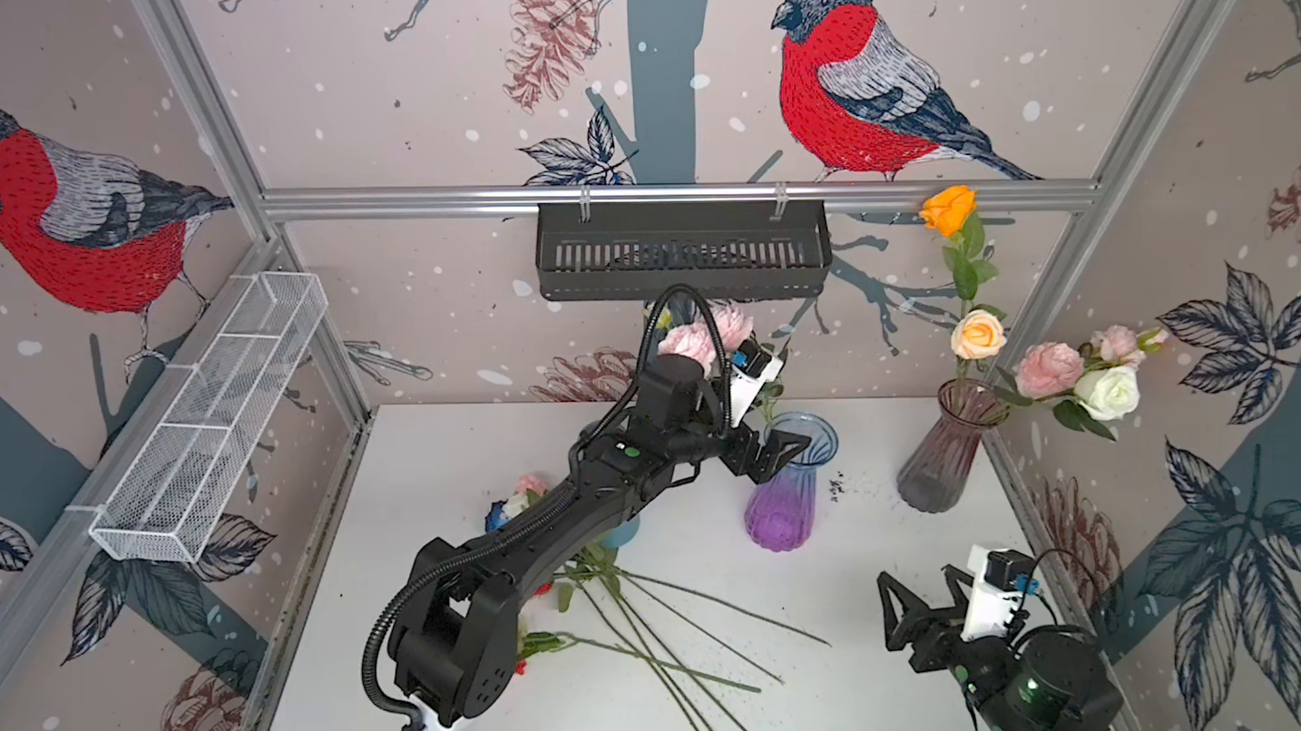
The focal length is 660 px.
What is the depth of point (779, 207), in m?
0.947
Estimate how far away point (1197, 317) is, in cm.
79.2
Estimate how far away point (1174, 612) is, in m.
0.836
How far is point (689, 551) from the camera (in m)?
1.043
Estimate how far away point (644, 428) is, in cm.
70.5
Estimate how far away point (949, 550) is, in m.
1.056
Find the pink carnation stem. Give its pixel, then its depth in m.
(1051, 369), 0.829 m
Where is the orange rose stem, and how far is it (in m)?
(949, 209), 0.905 m
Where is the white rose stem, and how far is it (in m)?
(1102, 395), 0.668 m
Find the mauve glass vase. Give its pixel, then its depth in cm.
(932, 478), 106.2 cm
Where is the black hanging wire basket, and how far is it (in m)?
(628, 256), 1.097 m
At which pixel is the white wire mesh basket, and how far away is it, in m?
(257, 330), 0.919 m
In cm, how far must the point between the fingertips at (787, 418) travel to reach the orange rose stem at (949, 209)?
38.4
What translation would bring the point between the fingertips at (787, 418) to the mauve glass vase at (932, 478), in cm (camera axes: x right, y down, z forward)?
28.5, 8.1, 23.0
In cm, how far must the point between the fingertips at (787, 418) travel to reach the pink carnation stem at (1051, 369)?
33.7
